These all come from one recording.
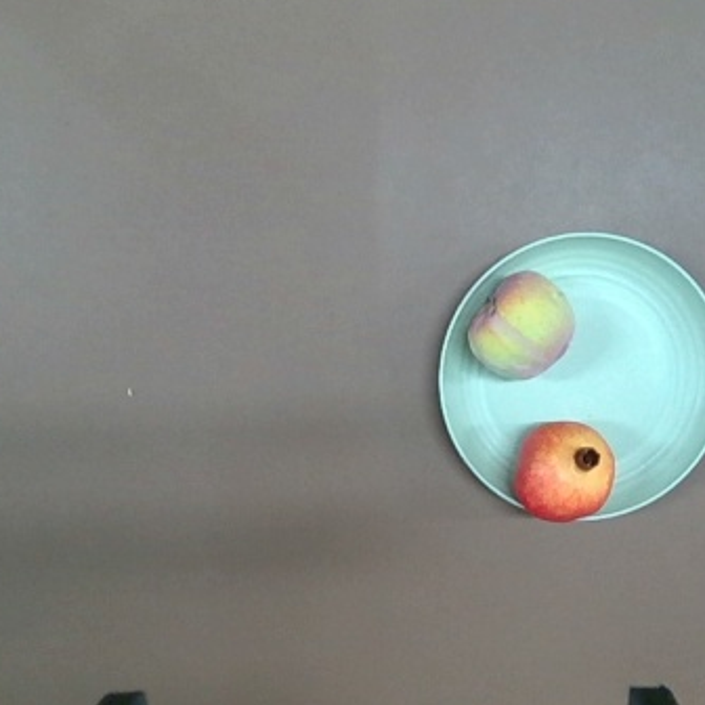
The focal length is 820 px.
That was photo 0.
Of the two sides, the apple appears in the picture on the right.
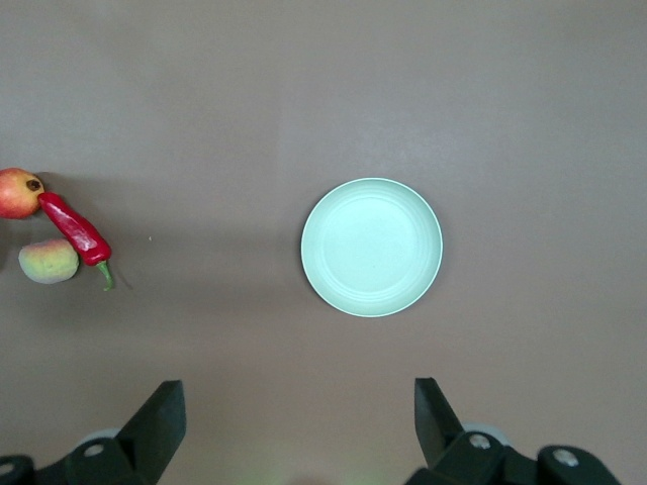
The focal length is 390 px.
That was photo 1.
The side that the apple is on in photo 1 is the left.
